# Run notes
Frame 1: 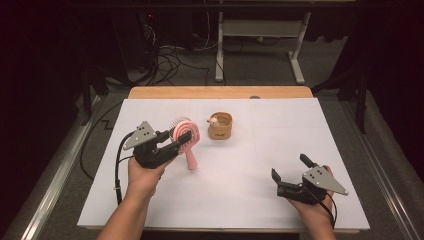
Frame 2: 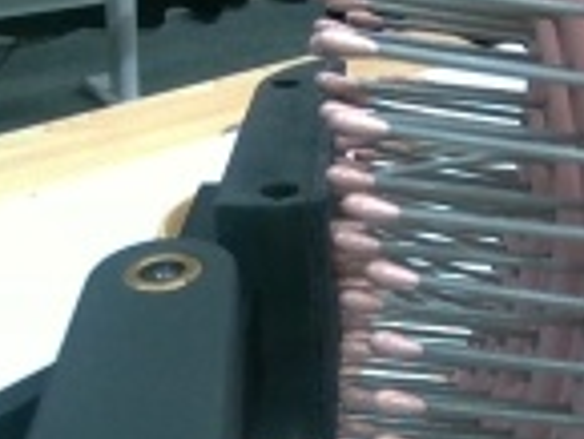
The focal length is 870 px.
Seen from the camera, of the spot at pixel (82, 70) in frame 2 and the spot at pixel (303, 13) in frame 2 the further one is the spot at pixel (303, 13) in frame 2.
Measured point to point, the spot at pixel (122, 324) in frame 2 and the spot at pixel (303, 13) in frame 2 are 103 inches apart.
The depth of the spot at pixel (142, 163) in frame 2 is 19 inches.
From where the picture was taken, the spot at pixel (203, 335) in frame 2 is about 3 inches away.
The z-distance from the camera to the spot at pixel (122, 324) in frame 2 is 3 inches.
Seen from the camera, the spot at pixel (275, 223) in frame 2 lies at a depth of 3 inches.
